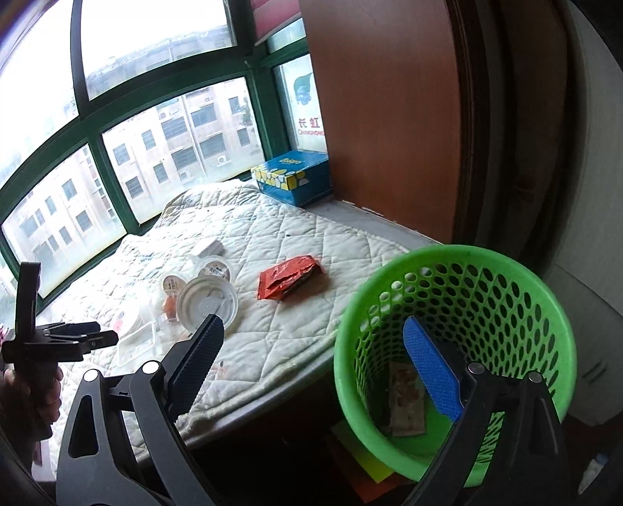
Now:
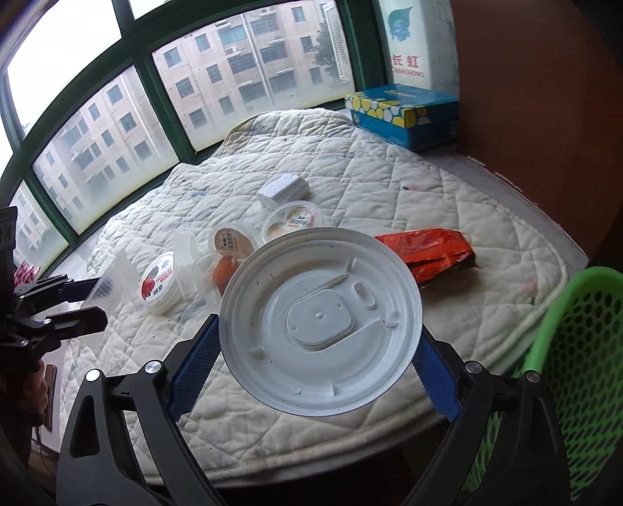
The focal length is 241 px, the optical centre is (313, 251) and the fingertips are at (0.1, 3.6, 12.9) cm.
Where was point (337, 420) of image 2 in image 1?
[244, 377]
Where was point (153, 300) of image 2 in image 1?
[124, 332]
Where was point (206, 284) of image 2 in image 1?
[161, 317]
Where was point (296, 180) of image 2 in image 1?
[214, 241]
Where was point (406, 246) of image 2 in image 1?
[277, 271]
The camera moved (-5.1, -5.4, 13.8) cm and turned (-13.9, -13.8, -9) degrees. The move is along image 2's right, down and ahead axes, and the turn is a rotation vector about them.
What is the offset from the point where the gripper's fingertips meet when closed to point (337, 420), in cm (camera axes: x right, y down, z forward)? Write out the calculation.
In image 1: (244, 377)
Lens distortion: too large to triangulate
Depth: about 14.7 cm
Right of the camera: about 1.8 cm
Down from the camera: about 12.7 cm
From the fingertips = (right, down, depth) - fingertips = (1.8, 12.7, 14.7) - (0.1, 3.6, 12.9) = (1.7, 9.1, 1.8) cm
Between the fingers? no
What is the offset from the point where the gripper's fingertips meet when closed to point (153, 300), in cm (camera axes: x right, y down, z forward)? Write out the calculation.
In image 1: (124, 332)
Lens distortion: too large to triangulate
Depth: about 25.5 cm
Right of the camera: about -20.5 cm
Down from the camera: about 6.3 cm
From the fingertips = (right, down, depth) - fingertips = (-20.5, 6.3, 25.5) - (0.1, 3.6, 12.9) = (-20.6, 2.7, 12.6) cm
Between the fingers? no
